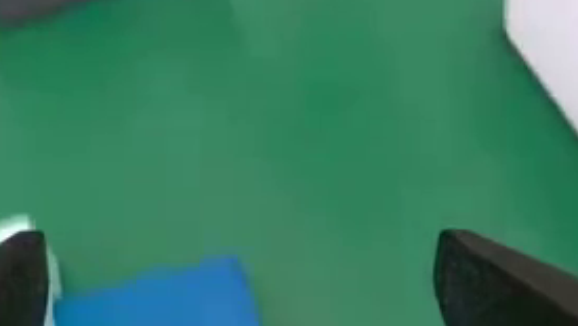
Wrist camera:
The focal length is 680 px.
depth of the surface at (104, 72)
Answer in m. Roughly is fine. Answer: Its depth is about 0.28 m.
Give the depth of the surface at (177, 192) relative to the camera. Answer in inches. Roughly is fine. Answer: Roughly 10 in from the viewpoint.
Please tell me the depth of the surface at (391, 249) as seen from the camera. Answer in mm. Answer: Its depth is about 227 mm.
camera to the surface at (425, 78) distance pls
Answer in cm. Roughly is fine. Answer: Close to 27 cm.
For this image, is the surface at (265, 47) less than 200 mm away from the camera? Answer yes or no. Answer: No.
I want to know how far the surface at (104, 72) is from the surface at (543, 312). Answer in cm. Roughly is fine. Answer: Just about 23 cm.
